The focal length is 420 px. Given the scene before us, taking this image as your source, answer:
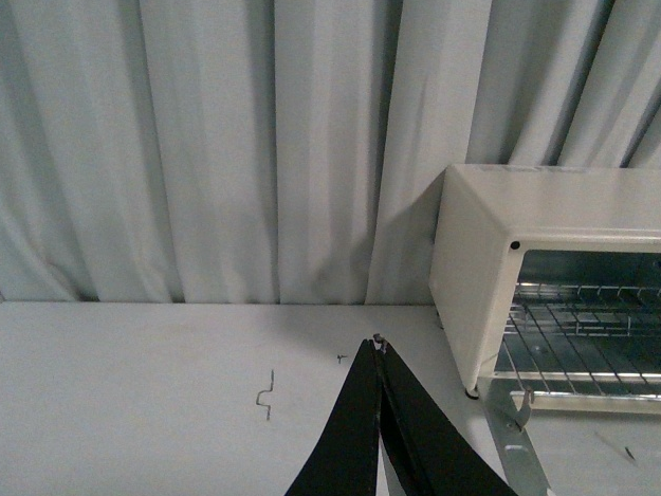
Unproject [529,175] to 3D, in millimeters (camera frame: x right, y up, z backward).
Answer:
(213, 78, -452)

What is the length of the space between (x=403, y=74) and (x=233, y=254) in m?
0.297

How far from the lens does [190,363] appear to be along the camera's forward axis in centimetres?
46.5

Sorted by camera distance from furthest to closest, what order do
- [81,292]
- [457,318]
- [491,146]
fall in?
1. [81,292]
2. [491,146]
3. [457,318]

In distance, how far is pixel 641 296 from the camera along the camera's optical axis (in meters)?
0.506

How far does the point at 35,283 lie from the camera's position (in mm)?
554

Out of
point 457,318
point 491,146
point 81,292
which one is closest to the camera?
point 457,318

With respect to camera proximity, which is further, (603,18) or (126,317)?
(126,317)

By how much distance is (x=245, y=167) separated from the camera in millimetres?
495

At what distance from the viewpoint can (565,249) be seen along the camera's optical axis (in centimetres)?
34.8

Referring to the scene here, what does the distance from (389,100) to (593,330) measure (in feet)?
1.111

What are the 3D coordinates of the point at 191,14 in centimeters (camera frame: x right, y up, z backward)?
(-13.2, 22.2, -40.1)

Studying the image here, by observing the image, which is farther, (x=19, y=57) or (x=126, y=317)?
(x=126, y=317)

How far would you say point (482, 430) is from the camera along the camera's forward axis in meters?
0.376

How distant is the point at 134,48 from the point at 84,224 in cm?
22.3

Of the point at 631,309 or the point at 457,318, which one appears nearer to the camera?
the point at 457,318

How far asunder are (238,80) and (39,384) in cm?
37.9

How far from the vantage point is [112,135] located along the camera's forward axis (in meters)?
0.467

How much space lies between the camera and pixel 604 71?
17.64 inches

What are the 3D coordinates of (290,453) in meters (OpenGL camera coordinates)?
(-0.036, -0.181, -0.368)

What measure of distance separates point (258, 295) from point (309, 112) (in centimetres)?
25.4

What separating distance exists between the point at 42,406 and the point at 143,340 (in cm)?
11.7

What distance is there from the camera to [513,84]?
0.474m
